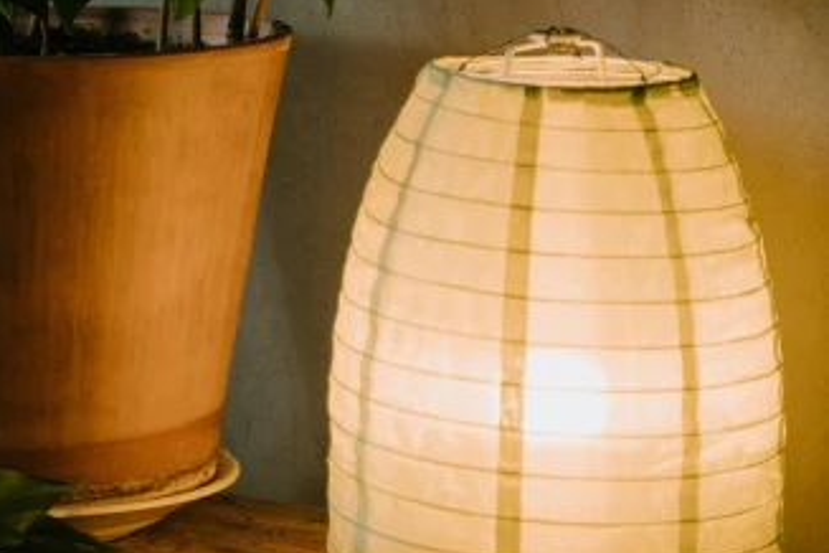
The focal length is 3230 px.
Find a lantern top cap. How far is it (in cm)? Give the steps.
Location: (564, 64)
Opposite edges: (439, 59), (693, 74)
Span in pixels = sqrt((693 - 439)^2 + (74 - 59)^2) = 254 px
True span ≈ 13.8 cm
Depth = focal length * true span / span in pixels = 3230 * 13.8 / 254 = 175.5 cm
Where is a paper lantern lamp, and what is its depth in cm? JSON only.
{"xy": [551, 488], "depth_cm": 164.1}
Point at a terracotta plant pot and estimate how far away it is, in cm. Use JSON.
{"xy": [24, 247], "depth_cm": 179.1}
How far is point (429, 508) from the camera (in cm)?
167.2
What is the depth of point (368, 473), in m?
1.702
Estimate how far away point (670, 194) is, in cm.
165.8
